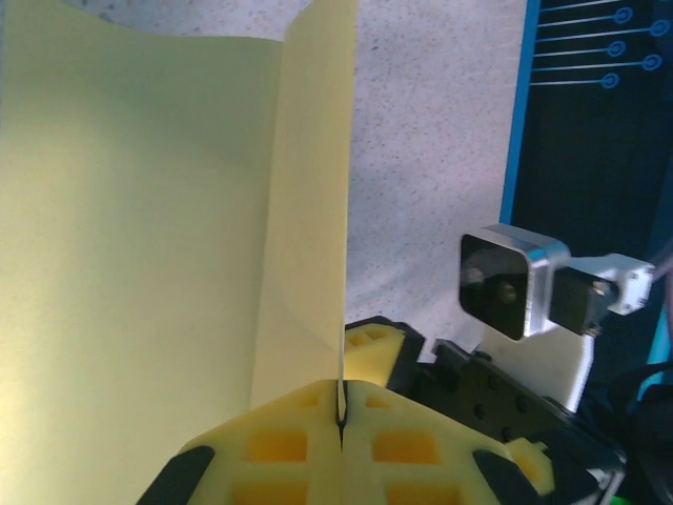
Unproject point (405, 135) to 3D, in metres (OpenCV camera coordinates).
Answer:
(0.055, -0.094, 0.328)

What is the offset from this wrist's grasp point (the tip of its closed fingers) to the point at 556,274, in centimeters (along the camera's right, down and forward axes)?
(8.5, -2.6, 6.6)

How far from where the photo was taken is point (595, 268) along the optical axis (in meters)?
0.157

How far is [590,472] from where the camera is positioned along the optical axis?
0.131m

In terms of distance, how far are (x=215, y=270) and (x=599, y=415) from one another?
0.682 ft

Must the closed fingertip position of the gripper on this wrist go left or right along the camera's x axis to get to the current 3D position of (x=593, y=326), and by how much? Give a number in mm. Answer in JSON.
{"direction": "right", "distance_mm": 96}

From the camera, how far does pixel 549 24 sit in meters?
0.537

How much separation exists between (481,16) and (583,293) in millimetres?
347

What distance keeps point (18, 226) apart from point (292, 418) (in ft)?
0.427

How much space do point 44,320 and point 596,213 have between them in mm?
616

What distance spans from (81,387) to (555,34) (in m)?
0.640

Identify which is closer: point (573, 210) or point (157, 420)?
point (157, 420)

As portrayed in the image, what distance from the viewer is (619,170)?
1.719ft

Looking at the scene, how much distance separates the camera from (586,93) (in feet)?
1.732

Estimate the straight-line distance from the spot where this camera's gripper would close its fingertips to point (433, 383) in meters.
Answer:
0.131

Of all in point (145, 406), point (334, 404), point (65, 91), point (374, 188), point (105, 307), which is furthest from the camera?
point (374, 188)

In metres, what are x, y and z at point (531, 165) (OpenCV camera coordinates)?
(0.283, -0.125, 0.590)

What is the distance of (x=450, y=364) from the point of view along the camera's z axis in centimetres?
21.2

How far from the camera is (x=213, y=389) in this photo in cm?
21.4

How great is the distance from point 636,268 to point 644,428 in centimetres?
8.6

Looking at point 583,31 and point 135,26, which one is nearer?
point 135,26

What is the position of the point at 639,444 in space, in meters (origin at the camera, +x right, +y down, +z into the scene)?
(0.142, 0.090, 0.190)

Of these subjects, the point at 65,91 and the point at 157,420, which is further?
the point at 157,420

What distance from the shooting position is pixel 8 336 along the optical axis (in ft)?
0.477

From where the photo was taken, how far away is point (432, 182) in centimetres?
38.3

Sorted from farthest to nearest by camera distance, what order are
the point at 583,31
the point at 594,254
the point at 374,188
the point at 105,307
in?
1. the point at 594,254
2. the point at 583,31
3. the point at 374,188
4. the point at 105,307

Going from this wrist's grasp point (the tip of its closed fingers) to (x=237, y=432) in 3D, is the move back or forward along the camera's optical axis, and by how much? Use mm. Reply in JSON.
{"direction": "back", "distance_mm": 26}
